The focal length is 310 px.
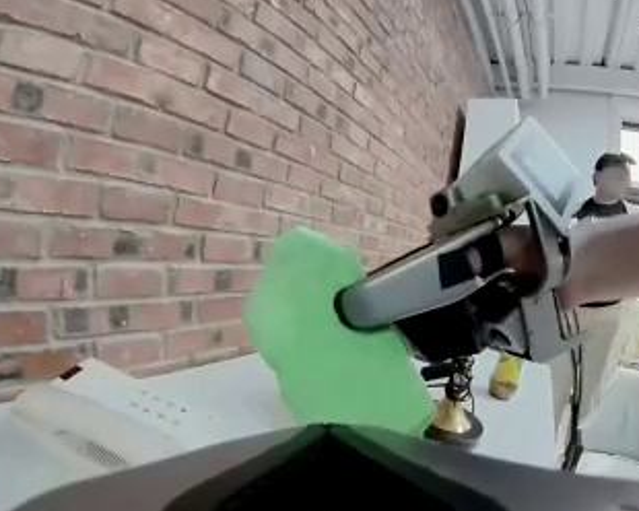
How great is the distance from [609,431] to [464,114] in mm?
1820

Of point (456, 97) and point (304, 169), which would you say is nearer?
point (304, 169)

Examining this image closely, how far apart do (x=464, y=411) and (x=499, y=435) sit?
102 millimetres

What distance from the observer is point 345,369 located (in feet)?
0.55

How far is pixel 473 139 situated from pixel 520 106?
1.69 metres

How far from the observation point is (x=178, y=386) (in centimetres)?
47.6

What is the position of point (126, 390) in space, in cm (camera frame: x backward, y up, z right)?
(-33.8, -16.6, -24.5)

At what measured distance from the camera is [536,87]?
2250 millimetres

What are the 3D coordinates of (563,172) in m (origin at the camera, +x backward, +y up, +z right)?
(-0.173, 0.059, 0.163)

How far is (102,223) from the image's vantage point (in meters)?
0.40

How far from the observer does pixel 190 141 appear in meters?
0.49

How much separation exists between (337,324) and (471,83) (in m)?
2.27

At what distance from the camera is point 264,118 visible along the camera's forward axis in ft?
1.97

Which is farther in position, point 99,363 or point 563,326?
point 99,363

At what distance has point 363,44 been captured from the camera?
814 millimetres

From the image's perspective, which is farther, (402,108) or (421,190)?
(421,190)

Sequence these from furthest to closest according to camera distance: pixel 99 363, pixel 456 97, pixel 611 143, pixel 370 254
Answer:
1. pixel 611 143
2. pixel 456 97
3. pixel 370 254
4. pixel 99 363

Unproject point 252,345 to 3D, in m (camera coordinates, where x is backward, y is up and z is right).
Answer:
(-0.679, -0.202, -0.153)

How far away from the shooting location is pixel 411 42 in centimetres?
104.0

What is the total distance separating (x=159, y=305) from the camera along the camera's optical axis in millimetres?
491

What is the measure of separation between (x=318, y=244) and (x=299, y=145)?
0.57 meters

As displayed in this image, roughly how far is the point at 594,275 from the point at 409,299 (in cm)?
14.7

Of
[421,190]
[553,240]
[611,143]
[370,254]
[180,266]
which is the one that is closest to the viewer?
[553,240]
